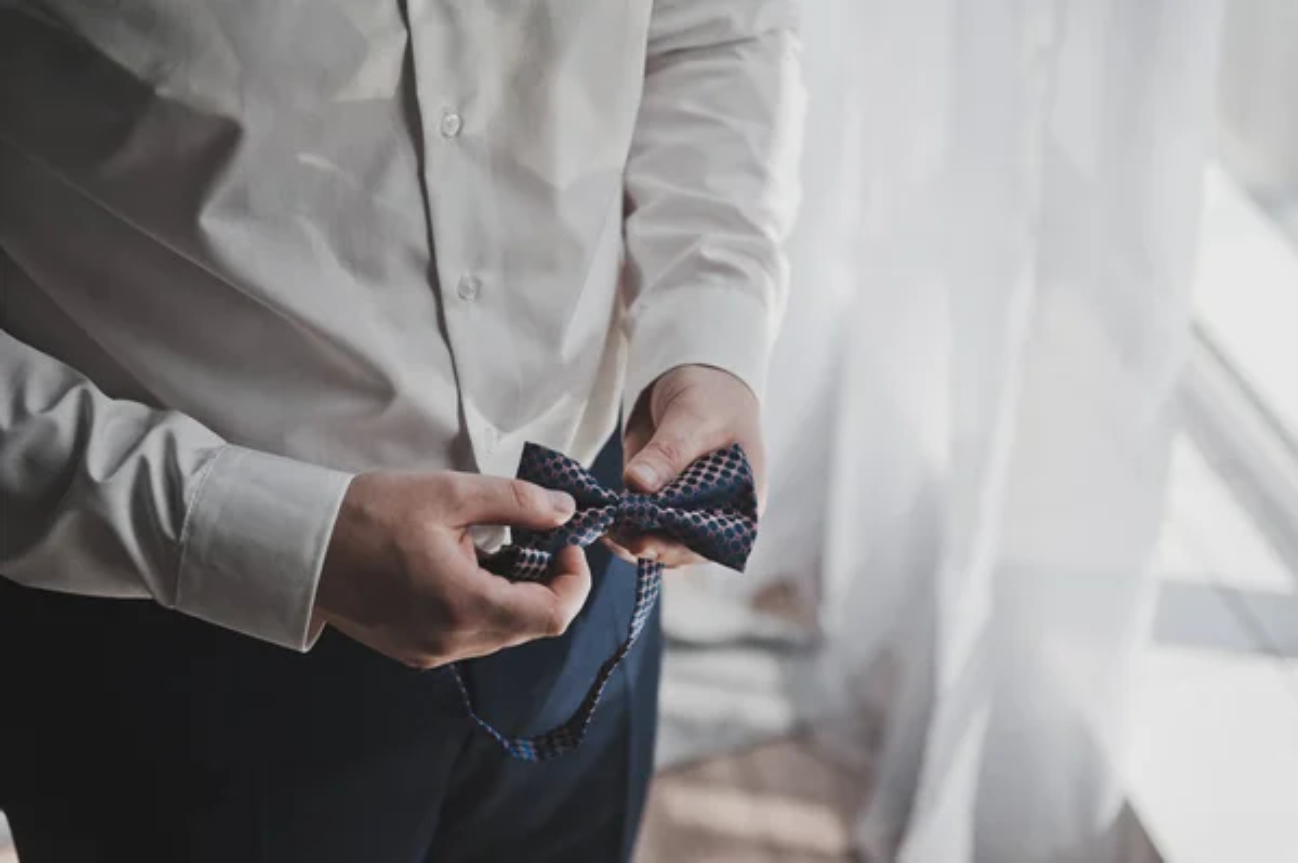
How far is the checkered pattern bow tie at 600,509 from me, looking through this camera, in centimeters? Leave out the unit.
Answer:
102.8
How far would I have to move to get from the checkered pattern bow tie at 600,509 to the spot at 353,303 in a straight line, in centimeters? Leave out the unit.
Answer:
14.6
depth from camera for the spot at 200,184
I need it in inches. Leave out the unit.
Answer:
39.5
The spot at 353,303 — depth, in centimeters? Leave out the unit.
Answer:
103.4
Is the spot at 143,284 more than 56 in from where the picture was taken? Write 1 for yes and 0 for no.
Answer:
0
